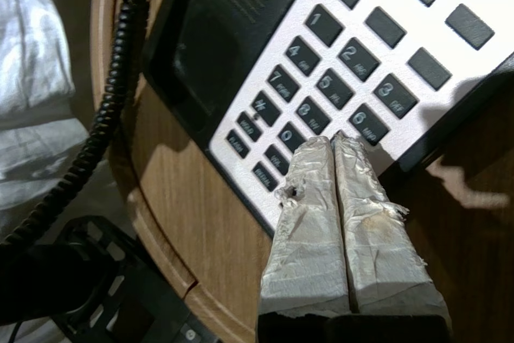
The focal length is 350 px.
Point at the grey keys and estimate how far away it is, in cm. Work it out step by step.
Pixel: (333, 86)
Endpoints: (322, 76), (347, 101)
Apparent size = √((347 - 322)² + (101 - 76)²) = 35 px
Real size ≈ 1.5 cm
Distance = focal length · real size / apparent size = 350 · 1.5 / 35 = 15.0 cm
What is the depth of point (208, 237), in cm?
24.0
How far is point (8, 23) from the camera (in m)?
0.344
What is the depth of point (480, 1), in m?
0.113
